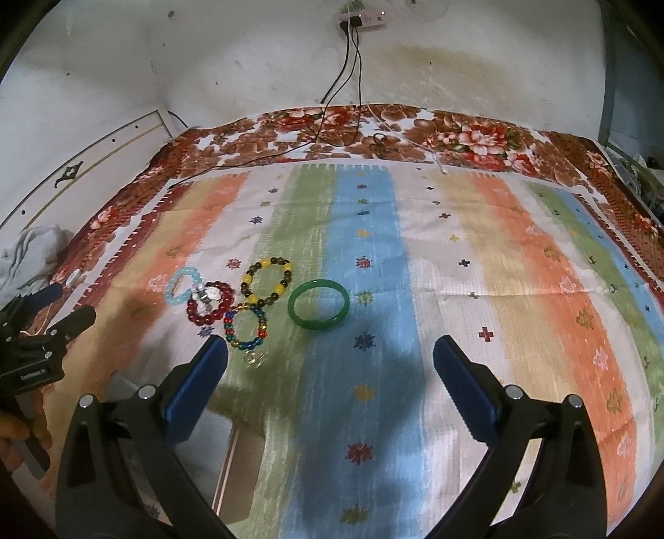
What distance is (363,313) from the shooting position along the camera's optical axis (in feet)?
0.93

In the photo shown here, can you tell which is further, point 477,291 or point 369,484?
point 477,291

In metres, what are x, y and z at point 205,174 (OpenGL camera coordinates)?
(-0.373, 0.277, -0.649)

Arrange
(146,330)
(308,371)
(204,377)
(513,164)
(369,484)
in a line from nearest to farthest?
1. (204,377)
2. (369,484)
3. (308,371)
4. (146,330)
5. (513,164)

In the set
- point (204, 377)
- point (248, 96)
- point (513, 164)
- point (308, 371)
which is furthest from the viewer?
point (248, 96)

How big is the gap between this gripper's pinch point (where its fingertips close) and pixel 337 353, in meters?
0.13

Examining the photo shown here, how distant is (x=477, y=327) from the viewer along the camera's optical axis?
9.85 inches

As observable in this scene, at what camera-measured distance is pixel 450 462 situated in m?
0.15

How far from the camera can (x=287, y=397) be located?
21.7cm

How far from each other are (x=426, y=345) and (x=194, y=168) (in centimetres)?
81.8

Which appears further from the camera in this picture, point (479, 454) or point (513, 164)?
point (513, 164)

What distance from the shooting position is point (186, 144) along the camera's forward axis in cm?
81.6

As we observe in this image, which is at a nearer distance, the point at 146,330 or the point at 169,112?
the point at 146,330

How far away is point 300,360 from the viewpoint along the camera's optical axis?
0.25m

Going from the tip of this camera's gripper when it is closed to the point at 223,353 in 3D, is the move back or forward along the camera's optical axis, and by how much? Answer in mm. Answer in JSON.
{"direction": "back", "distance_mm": 27}

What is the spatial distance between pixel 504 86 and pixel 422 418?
112.7 cm

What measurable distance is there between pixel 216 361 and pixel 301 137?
80.4 centimetres

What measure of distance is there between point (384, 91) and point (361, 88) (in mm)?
87

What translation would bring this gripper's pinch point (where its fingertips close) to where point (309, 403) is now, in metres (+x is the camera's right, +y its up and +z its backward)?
(-0.022, -0.088, -0.082)

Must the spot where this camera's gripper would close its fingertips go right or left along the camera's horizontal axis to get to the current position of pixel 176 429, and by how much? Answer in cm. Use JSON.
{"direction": "left", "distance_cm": 4.9}

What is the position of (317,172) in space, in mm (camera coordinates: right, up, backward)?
(-34, 225, -566)

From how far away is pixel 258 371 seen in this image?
23.8cm

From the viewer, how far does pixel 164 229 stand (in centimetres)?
45.8

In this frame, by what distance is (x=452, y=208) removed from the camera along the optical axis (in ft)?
1.40

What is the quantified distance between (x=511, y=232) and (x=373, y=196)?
0.891 feet

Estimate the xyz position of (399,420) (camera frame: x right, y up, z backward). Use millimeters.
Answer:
(58, -132, -189)

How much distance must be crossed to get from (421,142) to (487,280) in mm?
566
